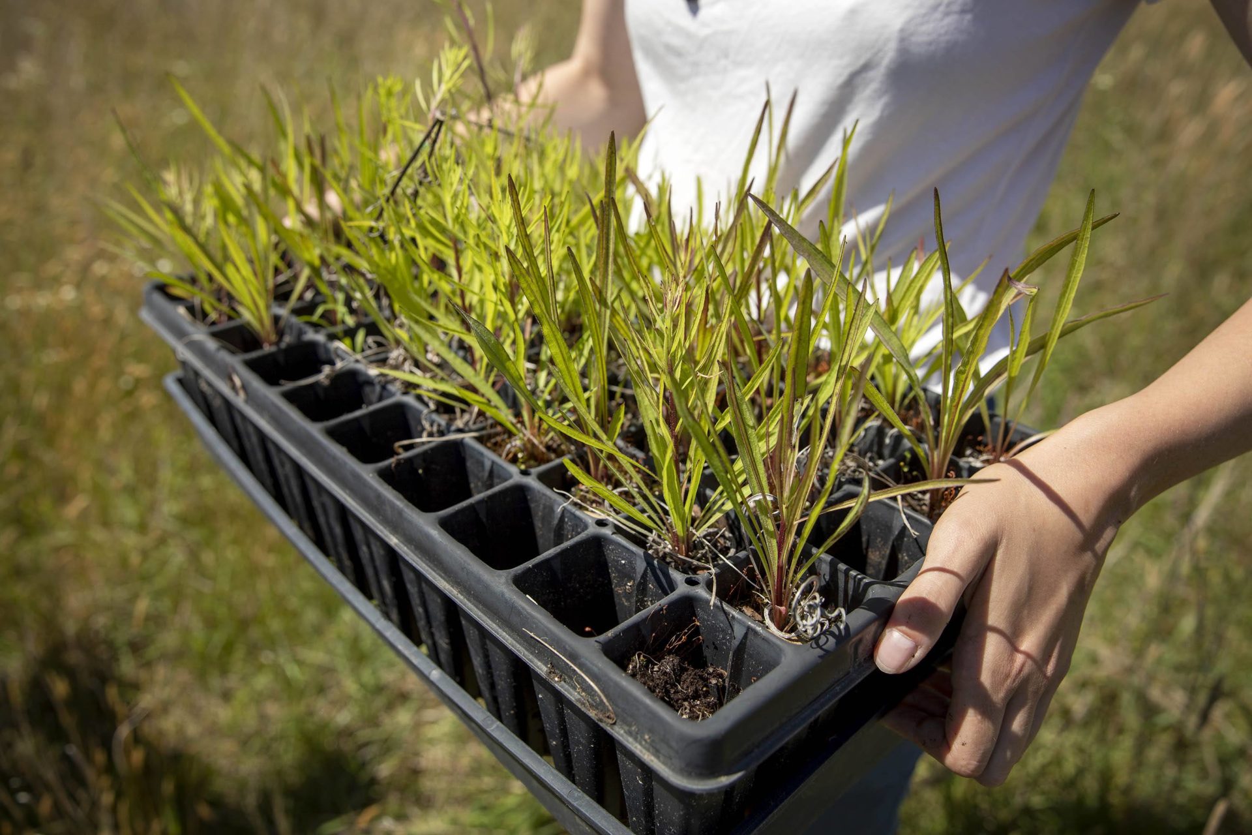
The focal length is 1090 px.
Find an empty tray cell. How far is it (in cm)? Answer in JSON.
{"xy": [692, 652], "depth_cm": 38.3}
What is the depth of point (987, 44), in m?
0.52
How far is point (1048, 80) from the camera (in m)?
0.55
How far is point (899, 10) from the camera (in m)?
0.52
